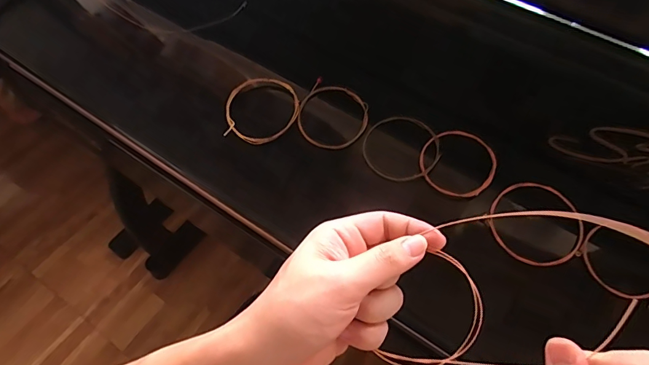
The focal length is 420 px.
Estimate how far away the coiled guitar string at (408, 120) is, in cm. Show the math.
Endpoints: (361, 149), (440, 149)
True size ≈ 7.4 cm
Apparent size = 440 − 361 = 79 px
Distance from the camera = focal length × true size ÷ apparent size = 420 × 7.4 ÷ 79 = 39.3 cm
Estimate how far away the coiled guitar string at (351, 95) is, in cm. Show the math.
Endpoints: (299, 105), (366, 129)
True size ≈ 7.0 cm
Apparent size = √((366 − 299)² + (129 − 105)²) = 71 px
Distance from the camera = focal length × true size ÷ apparent size = 420 × 7.0 ÷ 71 = 41.4 cm
